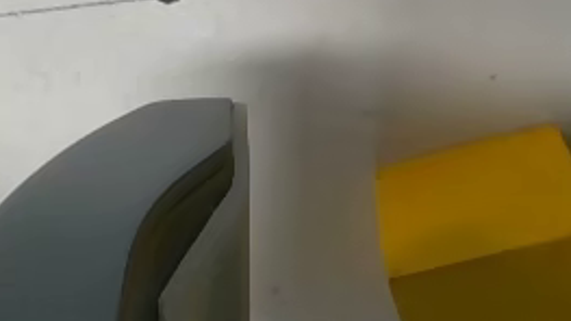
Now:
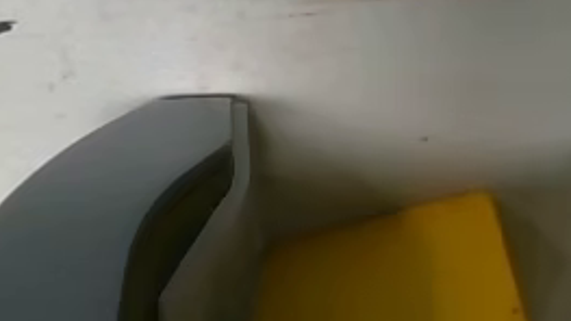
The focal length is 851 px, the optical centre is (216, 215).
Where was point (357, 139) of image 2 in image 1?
[440, 77]
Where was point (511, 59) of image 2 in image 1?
[558, 11]
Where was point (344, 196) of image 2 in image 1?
[428, 122]
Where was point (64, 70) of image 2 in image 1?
[217, 30]
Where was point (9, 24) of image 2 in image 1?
out of view
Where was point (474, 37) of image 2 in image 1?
out of view
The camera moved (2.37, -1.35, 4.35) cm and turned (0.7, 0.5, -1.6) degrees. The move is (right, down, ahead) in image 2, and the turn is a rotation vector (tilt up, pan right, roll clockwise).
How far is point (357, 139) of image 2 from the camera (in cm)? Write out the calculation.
Same point in image 1: (440, 77)
Lens distortion: small
Without the rotation = (440, 77) rotated by (-0.7, -0.5, 1.6) degrees = (435, 94)
Shift in x = 435 - 357 = 78 px
Pixels from centre = 435 - 216 = 219 px
Depth = (focal length * move right - pixels from centre * move ahead) / shift = (851 * 2.37 - 219 * 4.35) / 78 = (2016.87 - 952.65) / 78 = 1064.22 / 78 = 13.6 cm
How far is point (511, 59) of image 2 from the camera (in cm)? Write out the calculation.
Same point in image 1: (558, 11)
Lens distortion: small
Without the rotation = (558, 11) rotated by (-0.7, -0.5, 1.6) degrees = (554, 32)
Shift in x = 554 - 511 = 43 px
Pixels from centre = 554 - 216 = 338 px
Depth = (focal length * move right - pixels from centre * move ahead) / shift = (851 * 2.37 - 338 * 4.35) / 43 = (2016.87 - 1470.3) / 43 = 546.57 / 43 = 12.7 cm
